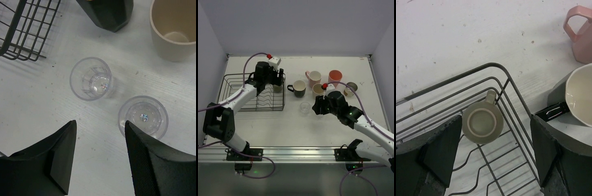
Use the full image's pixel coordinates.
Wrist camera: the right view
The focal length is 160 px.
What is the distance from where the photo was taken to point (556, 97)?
226mm

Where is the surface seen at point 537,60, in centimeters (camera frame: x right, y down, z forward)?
(8.7, -7.6, 31.5)

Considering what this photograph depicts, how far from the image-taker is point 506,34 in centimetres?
32.5

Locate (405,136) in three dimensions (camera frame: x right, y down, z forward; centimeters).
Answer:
(-15.9, 7.0, 29.2)

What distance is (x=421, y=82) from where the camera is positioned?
0.309 m

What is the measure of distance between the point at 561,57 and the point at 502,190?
0.910 feet

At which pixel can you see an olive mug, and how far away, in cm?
[482, 123], 21.9 cm

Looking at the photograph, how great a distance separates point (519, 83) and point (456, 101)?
125mm

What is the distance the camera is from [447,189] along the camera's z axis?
0.377 ft

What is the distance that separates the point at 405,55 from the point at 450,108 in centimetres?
14.3

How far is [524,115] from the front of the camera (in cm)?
29.7

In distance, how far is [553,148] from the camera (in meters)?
0.074

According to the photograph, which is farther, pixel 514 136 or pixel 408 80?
pixel 408 80

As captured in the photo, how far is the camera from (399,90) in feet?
1.007

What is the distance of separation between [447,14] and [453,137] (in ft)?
0.962

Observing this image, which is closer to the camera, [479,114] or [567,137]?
[567,137]

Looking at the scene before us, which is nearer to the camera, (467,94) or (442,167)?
(442,167)

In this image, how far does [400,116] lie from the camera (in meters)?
0.299
